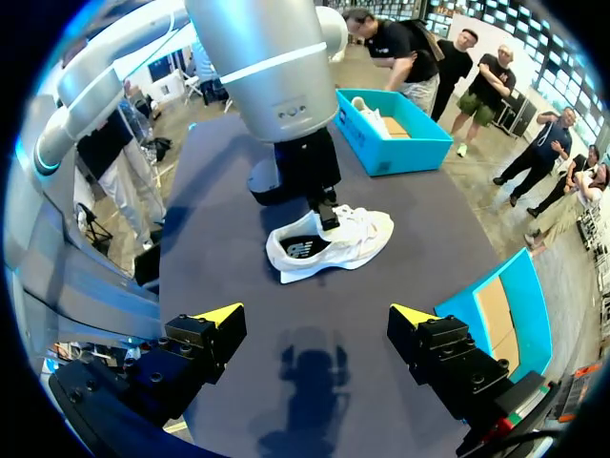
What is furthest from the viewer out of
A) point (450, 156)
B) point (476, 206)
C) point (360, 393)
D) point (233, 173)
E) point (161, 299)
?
point (450, 156)

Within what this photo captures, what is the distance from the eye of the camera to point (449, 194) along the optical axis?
567mm

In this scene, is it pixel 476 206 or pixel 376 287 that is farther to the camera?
pixel 476 206

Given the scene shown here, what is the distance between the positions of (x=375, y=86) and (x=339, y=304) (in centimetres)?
394.6

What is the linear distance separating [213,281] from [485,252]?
2.530 feet

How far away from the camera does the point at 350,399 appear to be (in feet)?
0.98

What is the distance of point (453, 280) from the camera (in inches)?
16.74

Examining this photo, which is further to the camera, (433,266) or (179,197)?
(179,197)

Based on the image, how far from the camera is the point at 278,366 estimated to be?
13.01 inches

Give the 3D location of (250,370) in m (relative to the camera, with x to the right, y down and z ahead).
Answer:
(-0.137, 0.275, 0.321)

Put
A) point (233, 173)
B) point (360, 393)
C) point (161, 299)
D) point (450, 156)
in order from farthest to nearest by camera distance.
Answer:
point (450, 156) → point (233, 173) → point (161, 299) → point (360, 393)

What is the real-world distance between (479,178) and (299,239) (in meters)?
2.58

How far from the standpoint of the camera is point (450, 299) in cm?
39.7

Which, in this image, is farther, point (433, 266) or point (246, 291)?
point (433, 266)

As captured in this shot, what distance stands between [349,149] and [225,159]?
0.43 meters

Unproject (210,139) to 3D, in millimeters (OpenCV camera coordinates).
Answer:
(-440, -386, 669)

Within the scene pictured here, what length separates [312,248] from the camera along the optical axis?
0.41 m

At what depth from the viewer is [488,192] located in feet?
5.66

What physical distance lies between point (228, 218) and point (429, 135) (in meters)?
0.73

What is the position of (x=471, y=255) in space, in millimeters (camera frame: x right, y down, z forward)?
(449, 61, 461)

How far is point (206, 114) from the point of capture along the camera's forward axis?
2.30 metres

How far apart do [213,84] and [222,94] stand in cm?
27.5

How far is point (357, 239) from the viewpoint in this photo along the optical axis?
0.38 metres
